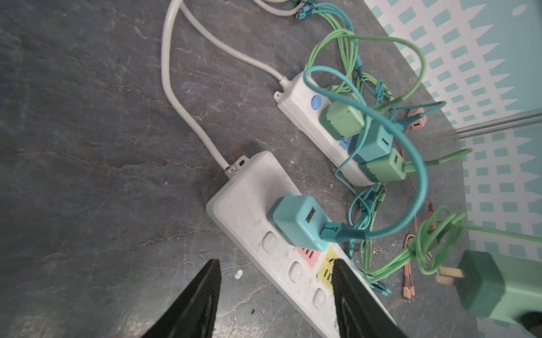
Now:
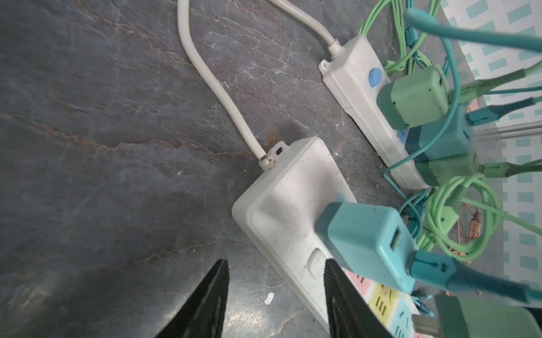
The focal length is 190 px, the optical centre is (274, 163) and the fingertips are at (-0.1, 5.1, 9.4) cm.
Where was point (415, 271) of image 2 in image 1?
[323, 235]
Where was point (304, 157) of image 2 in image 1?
[256, 166]
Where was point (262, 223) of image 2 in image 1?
[225, 214]
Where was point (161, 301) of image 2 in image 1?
[155, 273]
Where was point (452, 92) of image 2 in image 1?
[365, 112]
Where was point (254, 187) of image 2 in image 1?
[221, 190]
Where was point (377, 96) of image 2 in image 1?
[318, 116]
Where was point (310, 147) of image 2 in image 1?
[261, 158]
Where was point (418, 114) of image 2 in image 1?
[347, 128]
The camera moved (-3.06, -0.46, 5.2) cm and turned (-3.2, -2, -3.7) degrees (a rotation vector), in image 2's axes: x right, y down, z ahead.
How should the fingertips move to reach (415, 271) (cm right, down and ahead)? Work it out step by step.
Same point in image 1: (323, 235)
Lens distortion: small
Without the rotation = (323, 235) rotated by (3.2, 2, 3.7) degrees = (325, 227)
Disparity in x = 325 − 415 = -90 px
Pixels from centre = 325 − 274 = 51 px
Depth = (focal length × move right − pixels from centre × move ahead) / disparity = (190 × (-3.06) − 51 × 5.2) / (-90) = (-581.4 − 265.2) / (-90) = -846.6 / (-90) = 9.4 cm
Right of the camera ≈ 7.0 cm
Down from the camera ≈ 5.1 cm
Offset = (right, down, depth) − fingertips = (7.0, 5.1, 9.4) − (-0.1, 5.1, 9.4) = (7.1, 0.0, 0.0) cm
If I closed now, would that point be between the fingertips? no
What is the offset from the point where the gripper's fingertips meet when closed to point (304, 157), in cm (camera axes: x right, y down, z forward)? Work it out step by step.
Same point in image 1: (256, 166)
Lens distortion: small
Without the rotation = (256, 166) rotated by (3.2, 2, 3.7) degrees = (263, 154)
Disparity in x = 263 − 304 = -41 px
Pixels from centre = 263 − 274 = -11 px
Depth = (focal length × move right − pixels from centre × move ahead) / disparity = (190 × (-3.06) − (-11) × 5.2) / (-41) = (-581.4 − (-57.2)) / (-41) = -524.2 / (-41) = 12.8 cm
Right of the camera = (x − centre x) × depth / focal length = (304 − 274) × 12.8 / 190 = 2.0 cm
Down from the camera = (y − centre y) × depth / focal length = (157 − 163) × 12.8 / 190 = -0.4 cm
Offset = (right, down, depth) − fingertips = (2.0, -0.4, 12.8) − (-0.1, 5.1, 9.4) = (2.1, -5.5, 3.4) cm
If I closed now, would that point be between the fingertips? no
